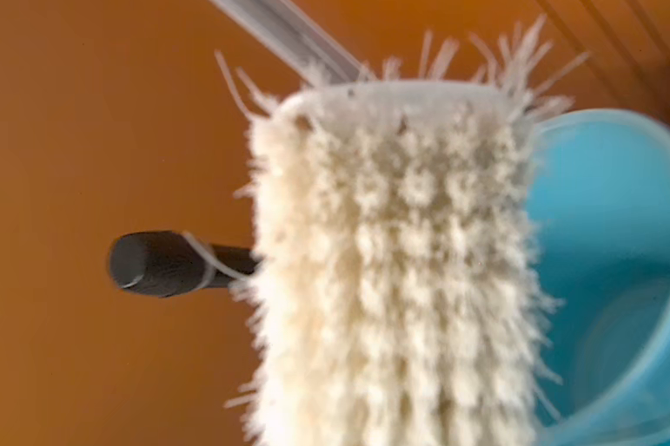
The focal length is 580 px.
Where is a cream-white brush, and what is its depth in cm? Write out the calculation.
Position in the image: (398, 299)
Edges: (257, 384), (536, 388)
Span in pixels = √((536 - 257)² + (388 - 384)²) = 279 px
True span ≈ 3.8 cm
Depth = focal length × true span / span in pixels = 580 × 3.8 / 279 = 7.9 cm
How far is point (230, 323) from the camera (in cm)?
71.0
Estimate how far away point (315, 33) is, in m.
0.721
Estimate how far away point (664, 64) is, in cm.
48.9
